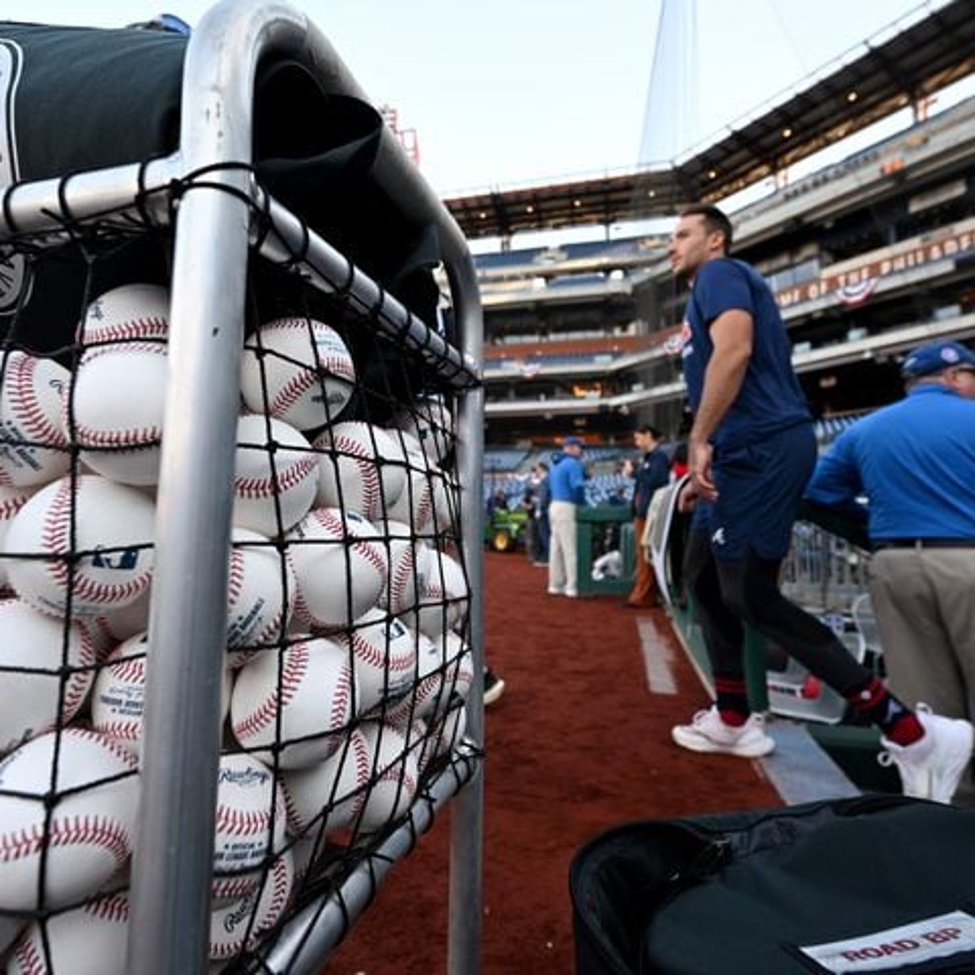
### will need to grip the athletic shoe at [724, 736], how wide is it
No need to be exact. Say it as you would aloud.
thirteen centimetres

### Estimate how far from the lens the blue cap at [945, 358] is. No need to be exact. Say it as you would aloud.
two hundred seven centimetres

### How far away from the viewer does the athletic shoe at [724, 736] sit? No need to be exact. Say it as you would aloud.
two hundred thirteen centimetres

